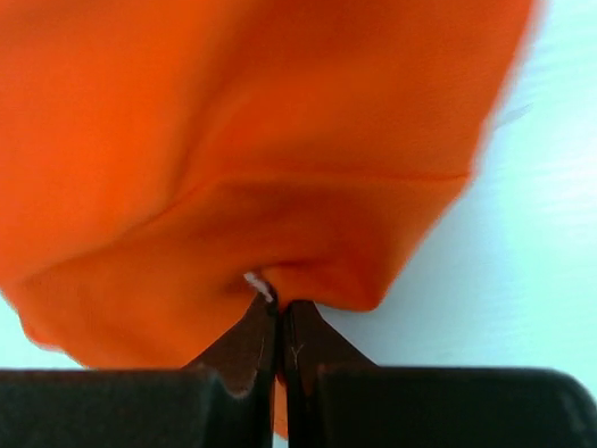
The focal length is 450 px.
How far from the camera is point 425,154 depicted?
0.12m

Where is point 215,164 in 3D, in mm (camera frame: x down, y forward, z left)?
(-17, 129, 24)

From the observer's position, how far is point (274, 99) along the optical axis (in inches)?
4.74

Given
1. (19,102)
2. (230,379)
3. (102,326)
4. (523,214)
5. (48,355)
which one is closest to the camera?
(230,379)

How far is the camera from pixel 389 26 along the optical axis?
10.8cm

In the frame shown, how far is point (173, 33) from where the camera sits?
0.384ft

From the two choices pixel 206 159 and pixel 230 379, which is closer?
pixel 230 379

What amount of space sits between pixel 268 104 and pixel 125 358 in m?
0.12

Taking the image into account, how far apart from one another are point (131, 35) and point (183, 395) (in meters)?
0.12

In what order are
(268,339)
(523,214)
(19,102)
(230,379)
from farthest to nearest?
(19,102) → (523,214) → (268,339) → (230,379)

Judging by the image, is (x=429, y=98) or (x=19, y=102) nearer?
(x=429, y=98)

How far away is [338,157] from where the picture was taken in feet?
0.39

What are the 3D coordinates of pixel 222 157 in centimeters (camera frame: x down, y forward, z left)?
(-1.9, 12.8, 2.2)

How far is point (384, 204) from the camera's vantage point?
123mm

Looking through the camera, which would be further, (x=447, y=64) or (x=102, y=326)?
(x=102, y=326)

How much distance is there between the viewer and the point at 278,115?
120 millimetres

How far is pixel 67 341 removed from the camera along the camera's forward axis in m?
0.18

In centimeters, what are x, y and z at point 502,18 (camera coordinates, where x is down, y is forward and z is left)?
(-4.6, 10.1, -4.6)

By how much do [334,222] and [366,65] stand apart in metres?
0.04

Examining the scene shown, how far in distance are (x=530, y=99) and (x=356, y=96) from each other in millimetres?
41

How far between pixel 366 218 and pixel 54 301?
0.12 m

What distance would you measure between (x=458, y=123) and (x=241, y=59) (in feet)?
0.19

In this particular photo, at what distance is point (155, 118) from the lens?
128 millimetres
